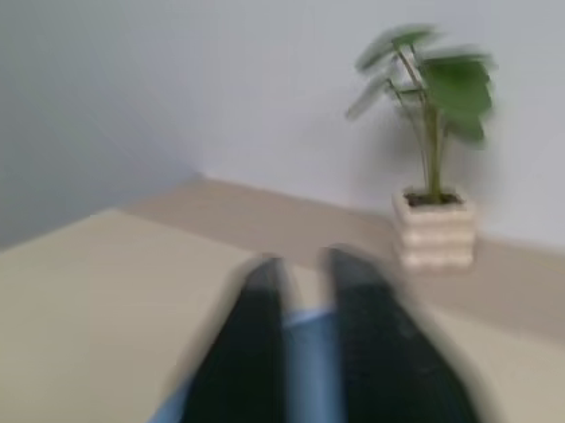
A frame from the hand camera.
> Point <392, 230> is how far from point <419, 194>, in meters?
0.085 m
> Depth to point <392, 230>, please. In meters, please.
0.747 m
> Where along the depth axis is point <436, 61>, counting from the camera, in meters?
0.588 m
